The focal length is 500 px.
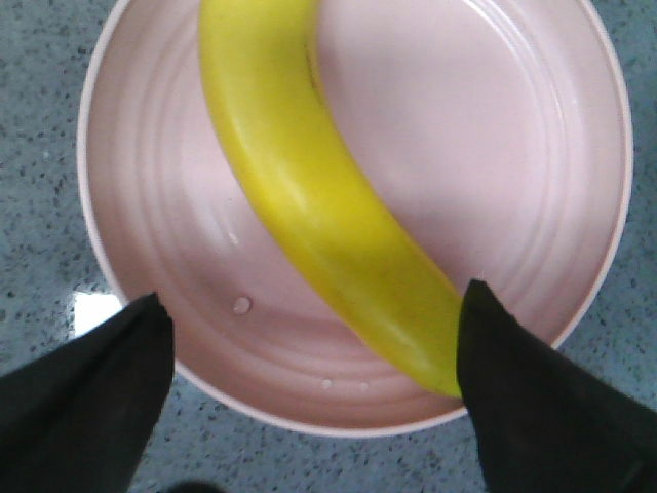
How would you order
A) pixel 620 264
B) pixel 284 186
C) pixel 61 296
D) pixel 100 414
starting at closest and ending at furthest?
1. pixel 100 414
2. pixel 284 186
3. pixel 61 296
4. pixel 620 264

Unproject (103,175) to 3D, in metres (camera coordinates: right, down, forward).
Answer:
(-0.077, -0.017, 0.174)

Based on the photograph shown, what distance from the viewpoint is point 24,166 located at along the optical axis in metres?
0.19

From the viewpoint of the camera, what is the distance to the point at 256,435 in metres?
0.20

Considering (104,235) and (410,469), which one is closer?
(104,235)

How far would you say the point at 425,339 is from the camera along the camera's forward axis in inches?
6.45

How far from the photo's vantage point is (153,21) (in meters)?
0.17

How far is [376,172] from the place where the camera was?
0.20 metres

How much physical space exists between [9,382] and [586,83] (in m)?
0.20

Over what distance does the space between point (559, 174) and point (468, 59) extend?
0.193ft

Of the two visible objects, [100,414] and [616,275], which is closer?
[100,414]

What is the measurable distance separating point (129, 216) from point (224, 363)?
0.06 m

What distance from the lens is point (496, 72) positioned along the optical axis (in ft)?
0.67

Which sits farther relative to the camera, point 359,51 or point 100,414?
point 359,51

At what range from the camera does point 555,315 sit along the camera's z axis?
0.643ft

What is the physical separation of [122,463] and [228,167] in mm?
123

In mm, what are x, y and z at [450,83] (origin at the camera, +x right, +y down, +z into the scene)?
(49, -56, 204)

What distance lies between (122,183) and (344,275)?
0.08 m

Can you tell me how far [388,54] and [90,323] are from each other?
15.7cm

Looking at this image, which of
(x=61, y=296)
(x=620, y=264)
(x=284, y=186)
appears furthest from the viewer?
(x=620, y=264)

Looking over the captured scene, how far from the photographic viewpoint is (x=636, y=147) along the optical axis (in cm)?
21.6

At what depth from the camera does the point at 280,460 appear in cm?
20.2

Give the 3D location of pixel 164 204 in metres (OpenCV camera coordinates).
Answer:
(-0.061, -0.007, 0.186)
